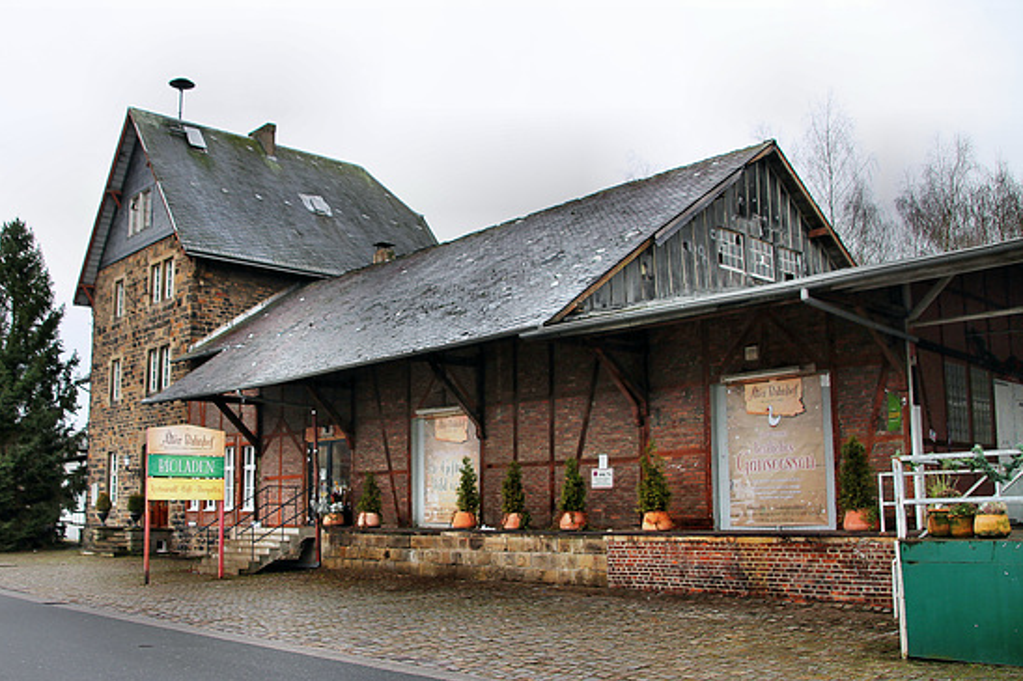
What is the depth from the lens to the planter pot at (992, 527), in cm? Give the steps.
Edge pixels: (973, 527), (1011, 527)
True span across the view ~ 30.0 cm
Span in the image = 1011 - 973 = 38 px
Focal length ~ 980 px
Depth = focal length * true span / span in the image = 980 * 30.0 / 38 = 773.7 cm
